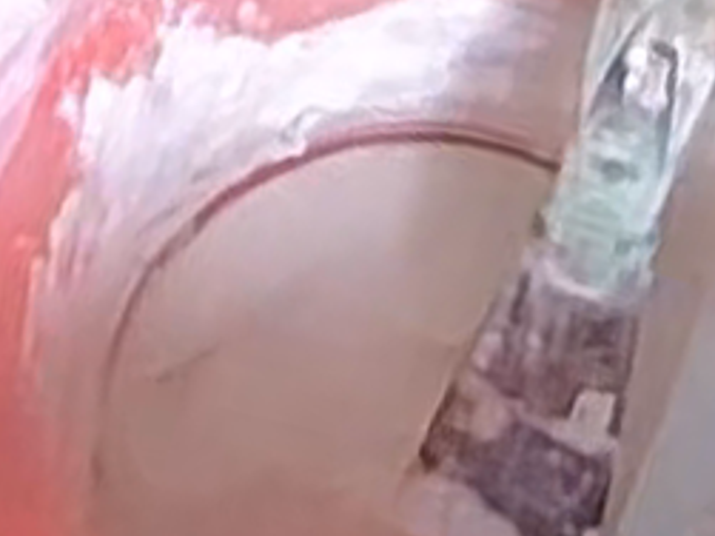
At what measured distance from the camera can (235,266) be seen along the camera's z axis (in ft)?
1.790

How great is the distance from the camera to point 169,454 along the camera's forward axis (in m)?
0.548

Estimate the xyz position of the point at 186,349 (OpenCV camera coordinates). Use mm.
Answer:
(-43, 20, 557)

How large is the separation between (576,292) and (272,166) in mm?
114

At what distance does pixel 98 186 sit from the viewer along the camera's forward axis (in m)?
0.516

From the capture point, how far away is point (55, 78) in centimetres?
48.2

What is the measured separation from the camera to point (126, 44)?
0.489m

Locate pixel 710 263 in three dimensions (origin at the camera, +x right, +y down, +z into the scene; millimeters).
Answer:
(86, -1, 520)

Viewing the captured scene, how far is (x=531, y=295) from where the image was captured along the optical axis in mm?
486

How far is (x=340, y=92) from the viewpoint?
21.12 inches

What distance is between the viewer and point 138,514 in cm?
53.8

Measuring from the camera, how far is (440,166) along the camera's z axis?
562mm

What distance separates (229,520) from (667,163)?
0.505 ft

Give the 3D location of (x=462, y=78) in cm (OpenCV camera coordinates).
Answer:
(2.6, -4.7, 53.8)
